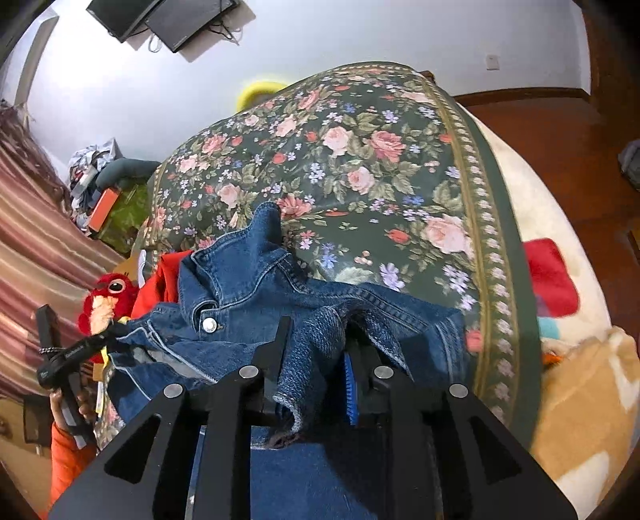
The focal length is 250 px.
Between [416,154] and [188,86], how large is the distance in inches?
51.55

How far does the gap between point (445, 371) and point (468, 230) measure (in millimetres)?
160

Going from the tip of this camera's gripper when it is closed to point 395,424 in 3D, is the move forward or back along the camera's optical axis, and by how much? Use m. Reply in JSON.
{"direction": "back", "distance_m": 0.076}

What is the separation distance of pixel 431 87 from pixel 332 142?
0.888ft

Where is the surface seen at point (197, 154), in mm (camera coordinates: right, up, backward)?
(-279, 265, -508)

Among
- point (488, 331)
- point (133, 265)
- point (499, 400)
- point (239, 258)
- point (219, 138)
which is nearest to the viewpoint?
point (499, 400)

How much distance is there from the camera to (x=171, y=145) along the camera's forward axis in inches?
49.74

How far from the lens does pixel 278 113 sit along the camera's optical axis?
0.466m

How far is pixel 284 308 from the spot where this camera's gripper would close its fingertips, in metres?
0.085

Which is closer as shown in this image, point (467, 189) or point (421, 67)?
point (467, 189)

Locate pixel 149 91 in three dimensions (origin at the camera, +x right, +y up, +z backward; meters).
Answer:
(-0.925, 0.976, -0.901)

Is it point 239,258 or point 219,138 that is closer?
point 239,258

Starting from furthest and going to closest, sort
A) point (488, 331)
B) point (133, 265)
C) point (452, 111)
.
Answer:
point (133, 265) > point (452, 111) > point (488, 331)

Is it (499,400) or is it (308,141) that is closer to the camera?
(499,400)

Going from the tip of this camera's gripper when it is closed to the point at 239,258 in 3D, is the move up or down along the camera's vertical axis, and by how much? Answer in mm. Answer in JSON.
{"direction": "up", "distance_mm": 42}

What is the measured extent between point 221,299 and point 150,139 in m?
1.576

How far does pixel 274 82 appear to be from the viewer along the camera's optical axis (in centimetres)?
98.4

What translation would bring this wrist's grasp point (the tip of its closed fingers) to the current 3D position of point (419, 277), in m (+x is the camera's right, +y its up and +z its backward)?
(0.093, 0.025, -0.073)

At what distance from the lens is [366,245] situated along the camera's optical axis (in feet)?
0.755

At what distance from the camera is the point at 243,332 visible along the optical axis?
0.224 m

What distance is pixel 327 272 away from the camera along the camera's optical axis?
230mm

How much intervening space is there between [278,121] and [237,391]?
50.5 centimetres

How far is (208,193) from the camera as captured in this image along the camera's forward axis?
45.9 centimetres

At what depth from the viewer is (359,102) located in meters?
0.329

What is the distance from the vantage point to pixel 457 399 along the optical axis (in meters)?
0.058

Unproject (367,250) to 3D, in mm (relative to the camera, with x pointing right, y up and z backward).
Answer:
(51, 13, -227)

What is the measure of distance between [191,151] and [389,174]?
485 millimetres
